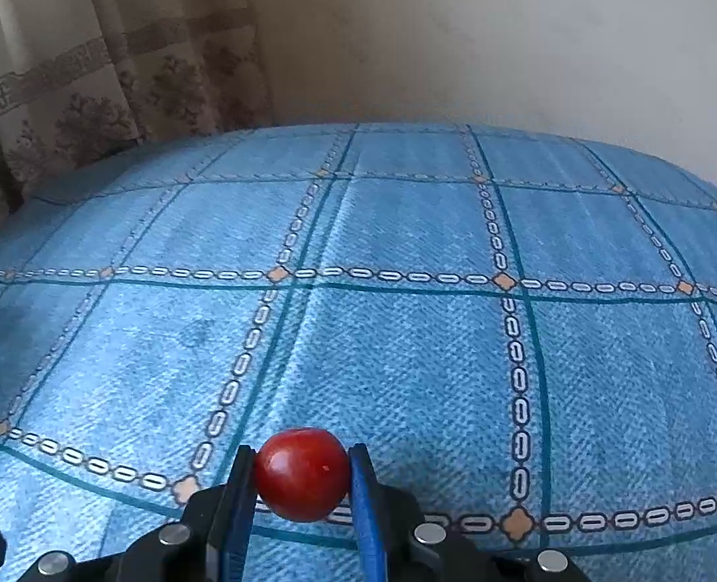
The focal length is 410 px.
1. How far does the camera sit from the surface at <447, 287> in metres? Round it. Answer in JSON.
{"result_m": 0.22}
2. How far does the camera sit from the surface at <183, 32> in metres? Round it. Answer in JSON.
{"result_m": 0.59}
3. How far does the camera sit from the surface at <560, 458> in metres? Round it. Answer in JSON.
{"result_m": 0.14}
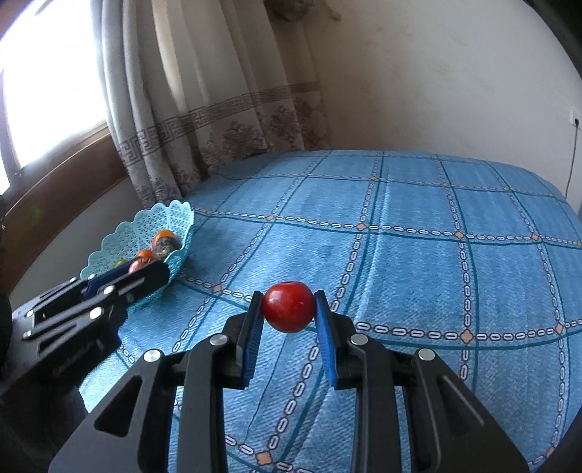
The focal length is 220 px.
4. How far does the camera sit from the surface at <119, 316> in metres? Round it. Answer in JSON.
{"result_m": 0.09}
5. How far does the camera sit from the surface at <367, 372> in metres? Round it. Answer in JSON.
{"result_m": 0.06}
6. How far does the camera sit from the surface at <280, 154> in metres? Round it. Answer in JSON.
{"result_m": 0.56}
